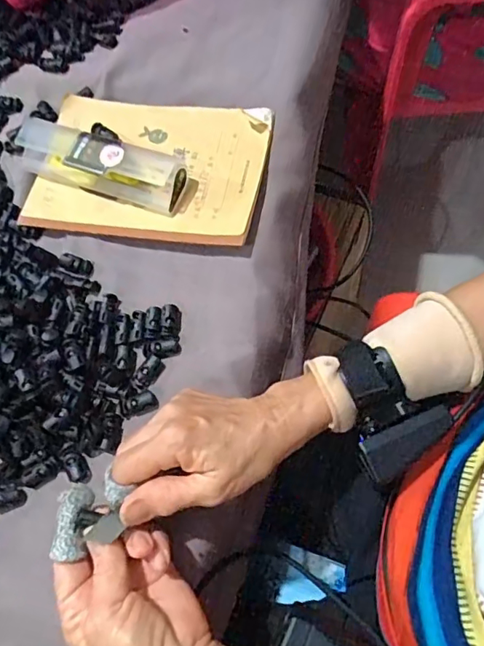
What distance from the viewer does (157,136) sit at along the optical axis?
0.475 meters

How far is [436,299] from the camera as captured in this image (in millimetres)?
344

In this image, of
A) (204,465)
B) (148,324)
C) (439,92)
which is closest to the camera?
(204,465)

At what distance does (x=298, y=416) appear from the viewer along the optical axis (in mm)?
328

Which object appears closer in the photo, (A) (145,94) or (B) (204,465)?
(B) (204,465)

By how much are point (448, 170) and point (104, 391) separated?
38.38 inches

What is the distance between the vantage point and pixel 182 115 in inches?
18.91

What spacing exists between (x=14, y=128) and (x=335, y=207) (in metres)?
0.385

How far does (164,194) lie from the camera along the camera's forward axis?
1.452ft

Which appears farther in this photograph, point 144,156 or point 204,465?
point 144,156

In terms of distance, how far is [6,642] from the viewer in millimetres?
344

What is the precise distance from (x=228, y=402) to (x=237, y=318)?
88mm

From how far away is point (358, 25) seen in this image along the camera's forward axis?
59.8 cm

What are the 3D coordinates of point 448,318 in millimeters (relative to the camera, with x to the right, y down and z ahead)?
(141, -3, 330)

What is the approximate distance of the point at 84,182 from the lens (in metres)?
0.460

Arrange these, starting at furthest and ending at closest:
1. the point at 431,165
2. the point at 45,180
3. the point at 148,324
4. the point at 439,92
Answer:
1. the point at 431,165
2. the point at 439,92
3. the point at 45,180
4. the point at 148,324

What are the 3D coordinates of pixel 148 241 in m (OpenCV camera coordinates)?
(-0.077, -0.070, 0.436)

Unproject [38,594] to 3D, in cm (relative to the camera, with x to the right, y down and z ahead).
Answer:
(-13.8, 18.6, 35.5)

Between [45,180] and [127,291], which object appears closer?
[127,291]

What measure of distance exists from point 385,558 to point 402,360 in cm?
13.8

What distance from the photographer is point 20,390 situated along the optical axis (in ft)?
1.242

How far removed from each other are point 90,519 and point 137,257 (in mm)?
215

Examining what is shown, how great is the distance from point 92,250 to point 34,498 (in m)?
0.204
